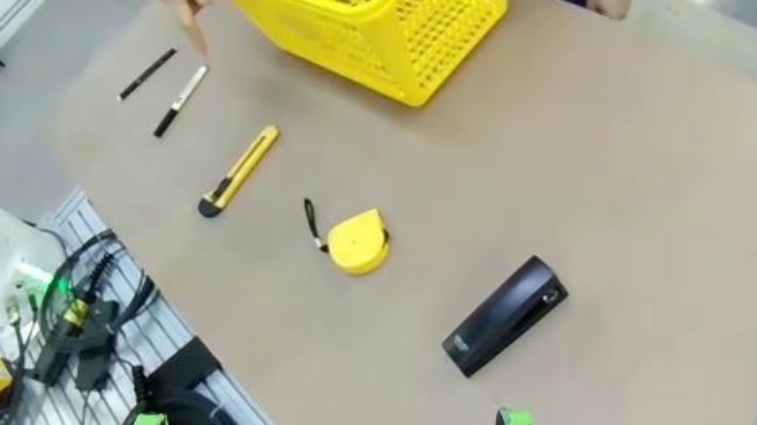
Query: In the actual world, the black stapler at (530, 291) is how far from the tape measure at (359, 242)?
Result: It comes to 19.0 cm.
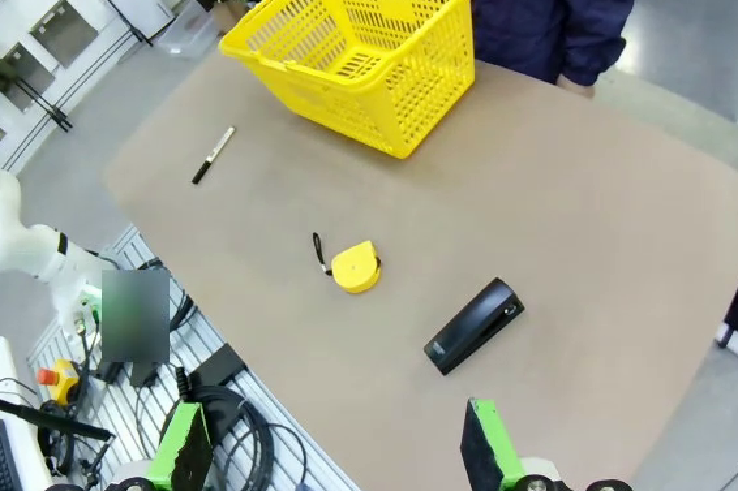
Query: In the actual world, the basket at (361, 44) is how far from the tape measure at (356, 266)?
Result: It comes to 47.6 cm.
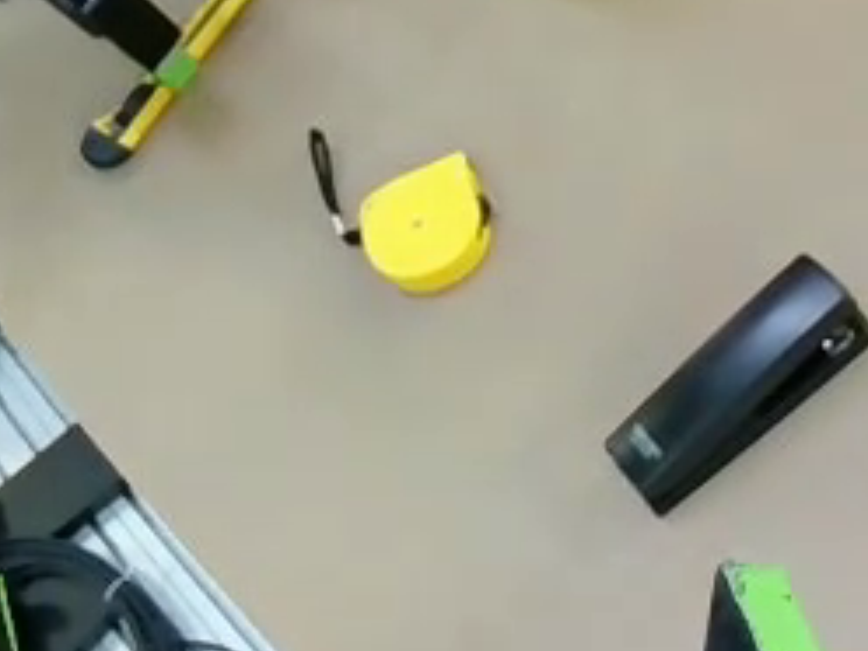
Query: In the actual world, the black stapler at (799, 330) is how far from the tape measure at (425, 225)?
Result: It comes to 19.2 cm.
